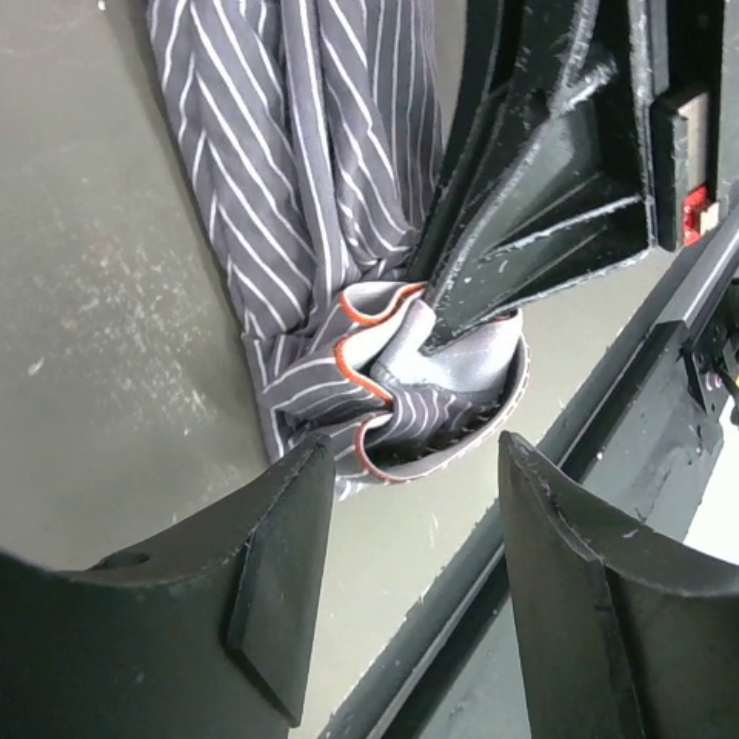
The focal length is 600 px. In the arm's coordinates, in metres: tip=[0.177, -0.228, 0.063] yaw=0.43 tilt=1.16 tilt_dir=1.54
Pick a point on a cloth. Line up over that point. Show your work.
Cloth: pixel (304, 107)
Spot straight below the gripper: (357, 446)
Error right in the image ≈ -0.016 m
Error up in the image ≈ 0.094 m
Image right, in the arm's axes = (cos(yaw), sin(yaw)) = (cos(0.43), sin(0.43)) = (0.909, 0.417)
Image up, in the arm's axes = (-sin(yaw), cos(yaw)) = (-0.417, 0.909)
Move = error right × image right + error up × image up = -0.016 × (0.909, 0.417) + 0.094 × (-0.417, 0.909) = (-0.054, 0.079) m
New position = tip + move = (0.177, -0.228) + (-0.054, 0.079) = (0.123, -0.149) m
Distance to move = √((-0.054)² + 0.079²) = 0.096 m
Lined up already (within 0.02 m)? 0.096 ≥ 0.02, so no
